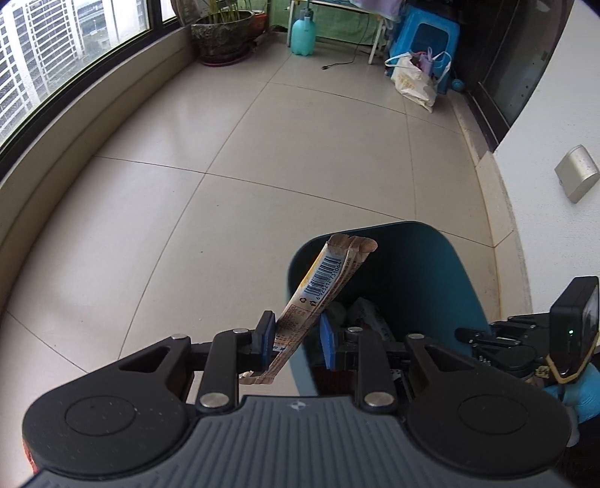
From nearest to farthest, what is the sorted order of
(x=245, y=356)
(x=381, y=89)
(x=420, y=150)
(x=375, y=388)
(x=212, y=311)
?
(x=375, y=388) < (x=245, y=356) < (x=212, y=311) < (x=420, y=150) < (x=381, y=89)

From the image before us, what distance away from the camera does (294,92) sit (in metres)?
0.978

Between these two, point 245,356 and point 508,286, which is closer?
point 245,356

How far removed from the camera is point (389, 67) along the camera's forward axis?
119.1cm

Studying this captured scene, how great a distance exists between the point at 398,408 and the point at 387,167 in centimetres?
82.0

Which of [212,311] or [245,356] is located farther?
[212,311]

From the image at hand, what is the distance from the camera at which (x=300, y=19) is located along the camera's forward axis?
1.098 m

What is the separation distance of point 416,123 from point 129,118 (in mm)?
1120

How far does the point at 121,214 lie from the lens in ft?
1.925

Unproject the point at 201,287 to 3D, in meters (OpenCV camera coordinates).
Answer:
(-0.196, 0.064, 0.518)

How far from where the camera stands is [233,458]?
4.2cm

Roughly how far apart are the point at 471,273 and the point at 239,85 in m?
1.074

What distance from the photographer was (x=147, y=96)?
90.9cm

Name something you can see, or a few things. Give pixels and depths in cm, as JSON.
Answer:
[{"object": "dark teal trash bin", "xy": [412, 270], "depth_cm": 37.7}, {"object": "pale tile floor", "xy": [262, 149], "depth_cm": 75.6}, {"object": "long tan snack wrapper", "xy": [322, 285], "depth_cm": 12.7}, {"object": "white shopping bag", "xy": [412, 82], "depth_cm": 101.6}, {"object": "blue stool", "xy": [428, 38], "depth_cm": 101.5}, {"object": "teal spray bottle", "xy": [303, 36], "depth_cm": 115.9}]

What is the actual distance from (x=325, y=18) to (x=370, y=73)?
1.791 ft

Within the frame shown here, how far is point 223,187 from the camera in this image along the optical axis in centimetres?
66.1

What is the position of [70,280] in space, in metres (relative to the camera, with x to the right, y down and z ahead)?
(-0.530, 0.061, 0.479)

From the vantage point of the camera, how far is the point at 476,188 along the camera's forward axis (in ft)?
2.667
